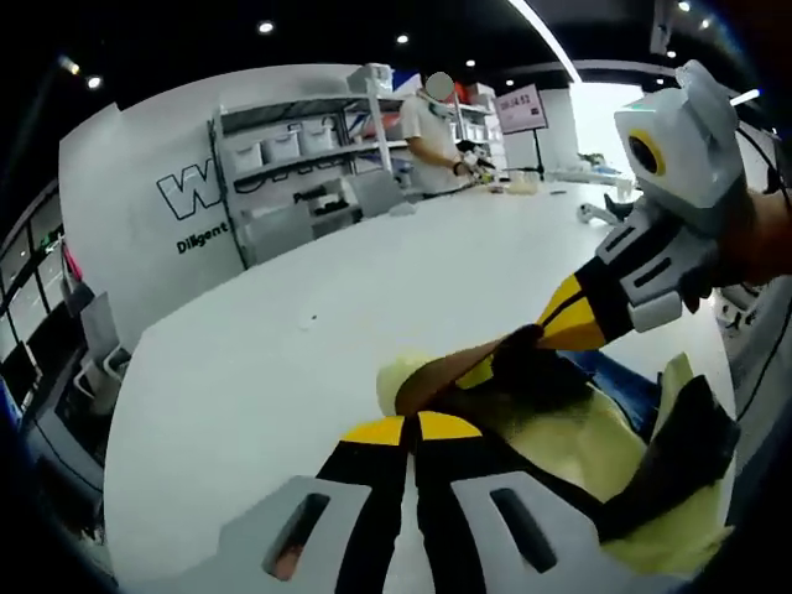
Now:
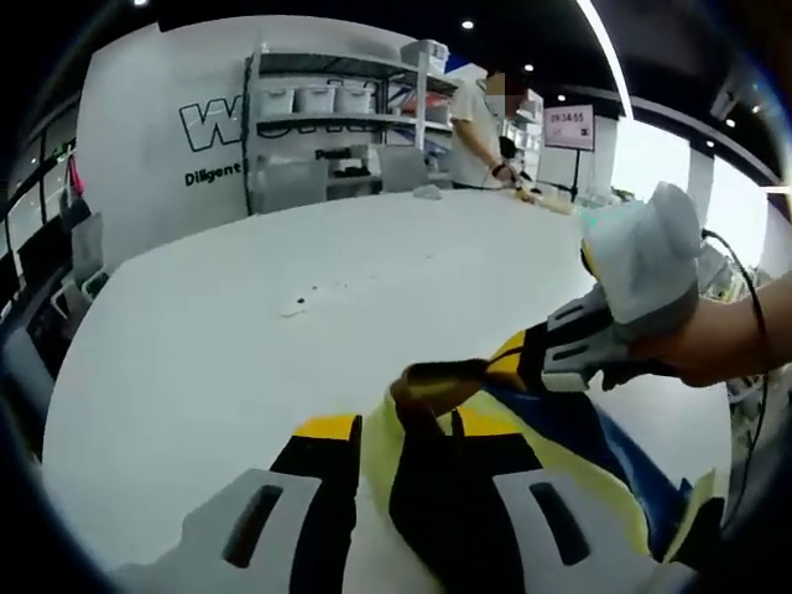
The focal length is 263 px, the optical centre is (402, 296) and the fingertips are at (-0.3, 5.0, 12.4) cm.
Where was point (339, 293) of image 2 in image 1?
[343, 315]
